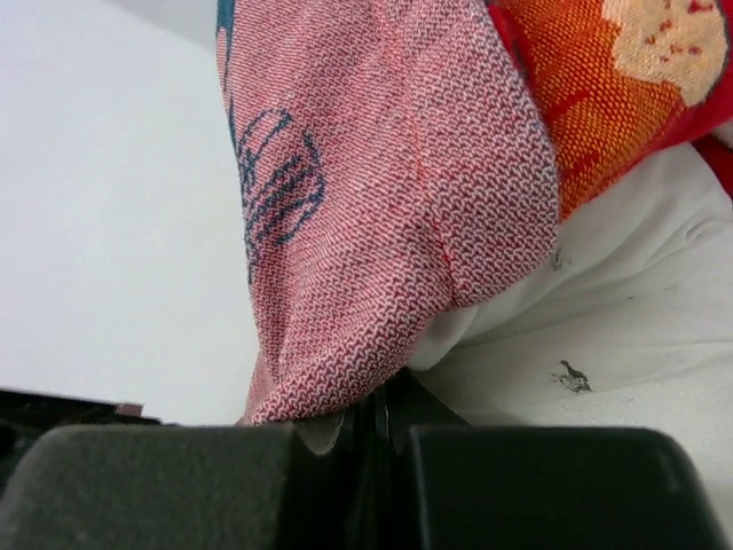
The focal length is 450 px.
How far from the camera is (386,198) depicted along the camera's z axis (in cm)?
9.0

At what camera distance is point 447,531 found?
3.0 cm

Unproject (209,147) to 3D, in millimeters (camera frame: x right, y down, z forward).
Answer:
(-272, -233, 772)

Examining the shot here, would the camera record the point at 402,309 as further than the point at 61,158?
No

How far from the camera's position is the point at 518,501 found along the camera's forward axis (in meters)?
0.03

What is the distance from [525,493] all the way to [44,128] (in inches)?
33.90

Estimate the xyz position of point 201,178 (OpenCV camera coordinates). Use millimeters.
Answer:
(-282, -177, 763)

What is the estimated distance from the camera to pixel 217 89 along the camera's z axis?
0.78 meters

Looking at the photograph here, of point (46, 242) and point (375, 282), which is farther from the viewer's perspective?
point (46, 242)

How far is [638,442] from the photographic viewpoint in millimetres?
33

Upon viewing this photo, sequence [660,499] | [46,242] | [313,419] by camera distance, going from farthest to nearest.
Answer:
[46,242] > [313,419] > [660,499]

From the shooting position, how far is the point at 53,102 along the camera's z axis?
0.69 meters

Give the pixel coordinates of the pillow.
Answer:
(619,345)

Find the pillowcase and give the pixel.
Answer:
[378,172]

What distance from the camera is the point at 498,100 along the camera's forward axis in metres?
0.08

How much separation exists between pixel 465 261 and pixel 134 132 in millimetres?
794

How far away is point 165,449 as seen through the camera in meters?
0.03

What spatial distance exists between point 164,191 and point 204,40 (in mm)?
271
